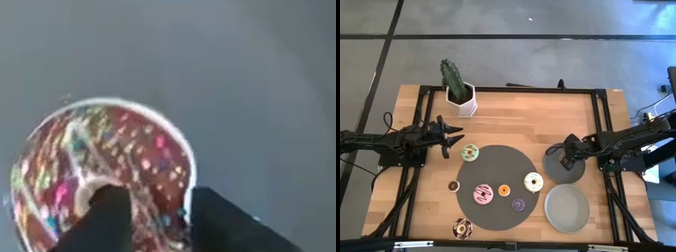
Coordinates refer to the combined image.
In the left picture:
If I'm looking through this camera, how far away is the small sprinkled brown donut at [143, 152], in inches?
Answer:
roughly 4.3 inches
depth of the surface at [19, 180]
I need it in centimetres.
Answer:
roughly 11.3 centimetres
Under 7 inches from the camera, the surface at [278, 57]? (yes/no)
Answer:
yes
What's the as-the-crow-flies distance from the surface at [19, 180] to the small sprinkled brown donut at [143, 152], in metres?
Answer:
roughly 0.030 metres
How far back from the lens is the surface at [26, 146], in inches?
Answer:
roughly 4.5 inches
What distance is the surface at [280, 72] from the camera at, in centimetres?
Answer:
roughly 12.5 centimetres
